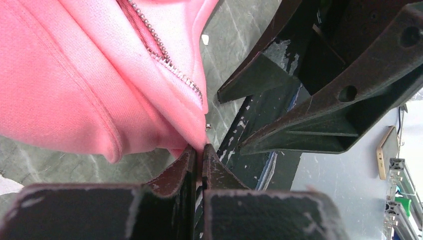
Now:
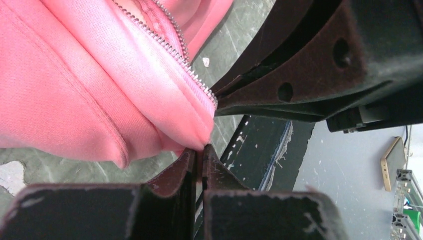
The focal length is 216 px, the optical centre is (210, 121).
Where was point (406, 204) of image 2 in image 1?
[397, 192]
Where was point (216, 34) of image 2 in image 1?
[217, 10]
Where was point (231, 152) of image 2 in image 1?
[232, 138]
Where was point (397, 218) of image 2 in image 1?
[390, 206]
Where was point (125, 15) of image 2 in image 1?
out of view
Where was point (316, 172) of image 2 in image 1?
[316, 160]
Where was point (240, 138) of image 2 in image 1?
[241, 123]
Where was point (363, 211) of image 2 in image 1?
[359, 200]
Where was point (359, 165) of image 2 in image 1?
[357, 153]
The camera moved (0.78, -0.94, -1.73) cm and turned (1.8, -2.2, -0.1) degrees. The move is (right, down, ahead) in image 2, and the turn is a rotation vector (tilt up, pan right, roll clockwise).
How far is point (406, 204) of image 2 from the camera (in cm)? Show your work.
In image 1: (397, 192)
Lens distortion: small
Without the rotation = (397, 192) rotated by (-1.8, 2.2, 0.1) degrees = (414, 203)
Parallax in x = 414 - 406 = 8 px, too small to triangulate
Depth by eye ≈ 55.4 cm
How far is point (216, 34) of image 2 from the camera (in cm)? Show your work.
In image 1: (217, 10)
Lens distortion: small
Without the rotation = (217, 10) rotated by (-1.8, 2.2, 0.1) degrees = (225, 18)
Parallax in y = 18 - 34 = -16 px
Pixels from centre = 18 - 121 = -103 px
Depth = (focal length · move down - pixels from centre · move ahead) / parallax = (216 · (-0.94) - (-103) · (-1.73)) / (-16) = (-203.04 - 178.19) / (-16) = -381.23 / (-16) = 23.8 cm
